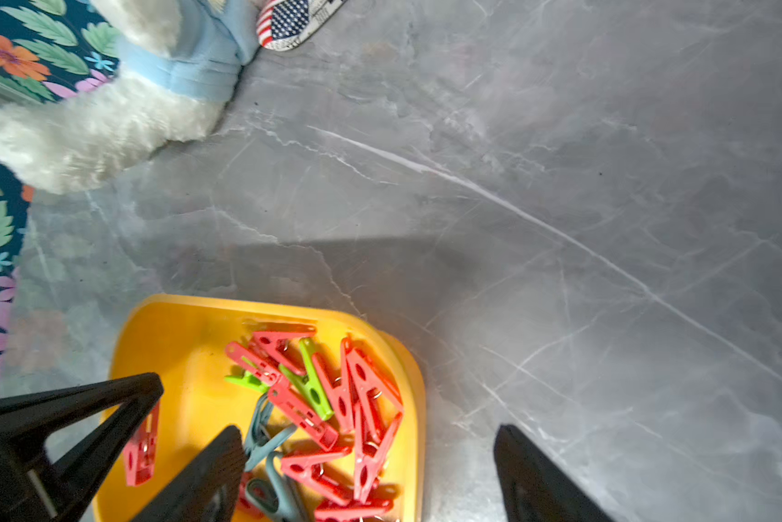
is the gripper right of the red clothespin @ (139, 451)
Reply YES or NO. YES.
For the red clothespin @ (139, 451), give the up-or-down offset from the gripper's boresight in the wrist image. Down: 3.7 inches.
